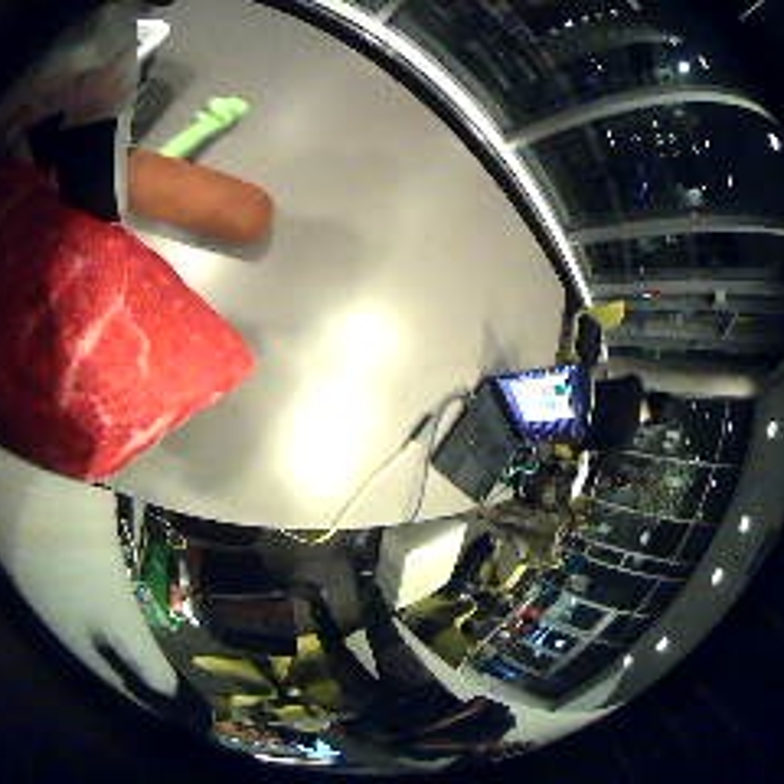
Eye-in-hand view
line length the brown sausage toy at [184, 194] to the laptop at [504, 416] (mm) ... 829
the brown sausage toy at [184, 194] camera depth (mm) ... 190
